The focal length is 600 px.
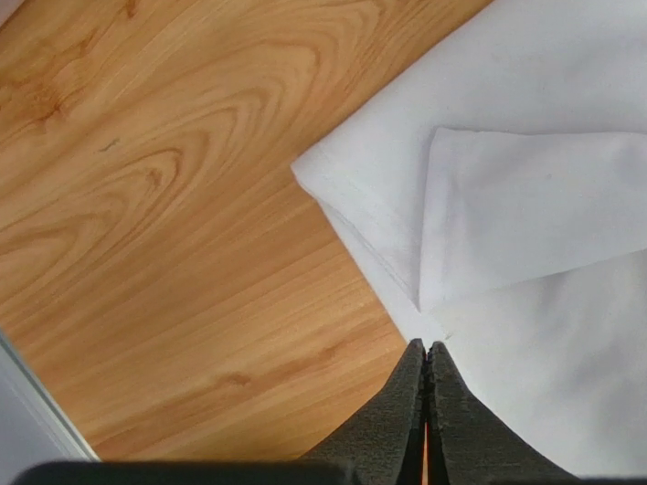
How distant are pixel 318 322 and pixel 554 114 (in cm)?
15.4

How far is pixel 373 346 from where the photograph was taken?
30.4 centimetres

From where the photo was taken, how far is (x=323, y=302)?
30.6 cm

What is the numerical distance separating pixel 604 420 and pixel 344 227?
0.163m

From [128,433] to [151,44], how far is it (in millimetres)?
217

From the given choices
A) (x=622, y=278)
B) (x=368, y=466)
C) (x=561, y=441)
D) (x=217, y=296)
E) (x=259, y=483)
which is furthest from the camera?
(x=217, y=296)

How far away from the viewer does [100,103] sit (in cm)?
31.5

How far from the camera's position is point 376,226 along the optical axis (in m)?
0.287

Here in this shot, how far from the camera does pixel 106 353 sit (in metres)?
0.354

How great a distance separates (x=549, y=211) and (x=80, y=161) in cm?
23.4

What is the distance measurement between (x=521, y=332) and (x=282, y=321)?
0.123 m

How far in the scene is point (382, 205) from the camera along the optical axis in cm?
28.3

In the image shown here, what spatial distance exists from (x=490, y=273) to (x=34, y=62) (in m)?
0.243

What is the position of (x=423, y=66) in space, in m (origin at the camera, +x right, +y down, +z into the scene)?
(0.044, -0.077, 0.261)

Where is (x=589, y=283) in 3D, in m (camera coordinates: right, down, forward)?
(0.124, 0.019, 0.261)

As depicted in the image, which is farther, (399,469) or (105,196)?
(105,196)

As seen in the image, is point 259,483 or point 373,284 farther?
point 373,284

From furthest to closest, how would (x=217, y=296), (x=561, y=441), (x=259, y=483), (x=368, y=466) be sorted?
(x=217, y=296) → (x=561, y=441) → (x=368, y=466) → (x=259, y=483)

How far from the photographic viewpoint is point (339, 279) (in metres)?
0.300

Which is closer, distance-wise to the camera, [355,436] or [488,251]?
[355,436]

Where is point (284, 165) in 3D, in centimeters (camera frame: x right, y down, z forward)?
(-1.7, -3.6, 29.4)

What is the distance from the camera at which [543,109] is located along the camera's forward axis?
0.819ft

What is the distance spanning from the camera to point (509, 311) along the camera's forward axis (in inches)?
10.89
